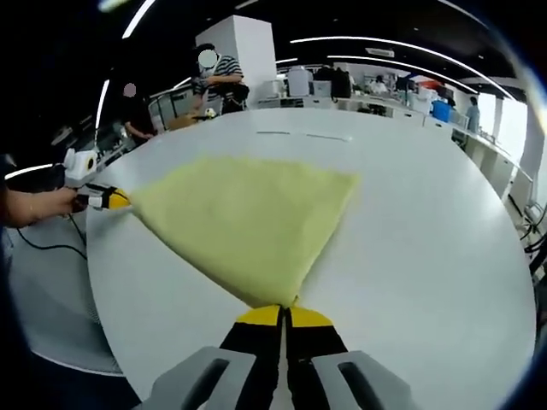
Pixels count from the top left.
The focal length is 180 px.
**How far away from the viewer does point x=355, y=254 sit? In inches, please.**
Around 6 in.

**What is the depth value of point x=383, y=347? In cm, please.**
Approximately 8 cm.

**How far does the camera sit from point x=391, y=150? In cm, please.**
Somewhere near 35 cm.

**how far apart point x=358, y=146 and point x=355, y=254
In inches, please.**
Just about 13 in.

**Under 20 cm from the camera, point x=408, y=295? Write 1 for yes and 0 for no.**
1

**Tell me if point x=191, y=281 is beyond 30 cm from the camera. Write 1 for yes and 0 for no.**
0

